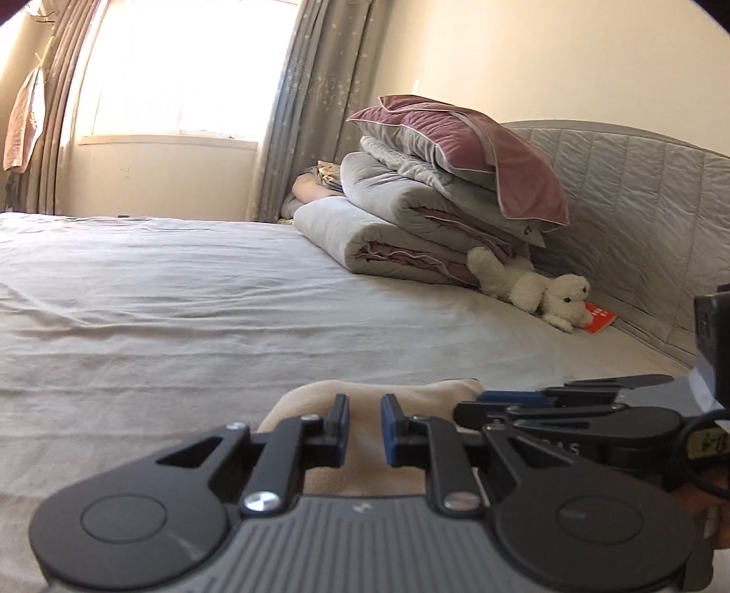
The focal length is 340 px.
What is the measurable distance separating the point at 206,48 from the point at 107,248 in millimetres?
2220

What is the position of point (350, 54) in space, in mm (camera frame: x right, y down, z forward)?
(-96, -2021, 2003)

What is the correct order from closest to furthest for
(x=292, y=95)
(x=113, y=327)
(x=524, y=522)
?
1. (x=524, y=522)
2. (x=113, y=327)
3. (x=292, y=95)

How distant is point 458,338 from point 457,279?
404mm

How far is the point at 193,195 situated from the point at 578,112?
2296 mm

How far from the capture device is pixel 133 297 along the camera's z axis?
1.328 feet

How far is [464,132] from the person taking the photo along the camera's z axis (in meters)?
0.637

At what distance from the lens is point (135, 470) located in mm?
60

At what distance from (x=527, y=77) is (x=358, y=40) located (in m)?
1.602

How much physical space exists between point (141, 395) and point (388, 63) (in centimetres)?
269.7

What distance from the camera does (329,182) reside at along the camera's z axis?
72.62 inches

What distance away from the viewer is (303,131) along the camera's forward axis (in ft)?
7.020

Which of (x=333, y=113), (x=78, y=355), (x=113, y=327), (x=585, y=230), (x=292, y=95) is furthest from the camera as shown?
(x=333, y=113)

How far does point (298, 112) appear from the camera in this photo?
2.030 m

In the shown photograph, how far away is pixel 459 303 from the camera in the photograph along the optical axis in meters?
0.675

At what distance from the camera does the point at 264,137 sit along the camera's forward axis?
199.4cm

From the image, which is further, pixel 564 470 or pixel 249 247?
pixel 249 247

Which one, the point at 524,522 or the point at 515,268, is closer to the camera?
the point at 524,522

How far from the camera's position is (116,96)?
154.6cm

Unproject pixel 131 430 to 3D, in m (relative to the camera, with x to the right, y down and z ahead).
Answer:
(-0.166, 0.079, 0.194)

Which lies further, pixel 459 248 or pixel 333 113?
pixel 333 113

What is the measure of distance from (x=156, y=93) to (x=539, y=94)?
7.916 ft

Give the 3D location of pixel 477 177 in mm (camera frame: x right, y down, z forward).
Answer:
(250, -315, 670)
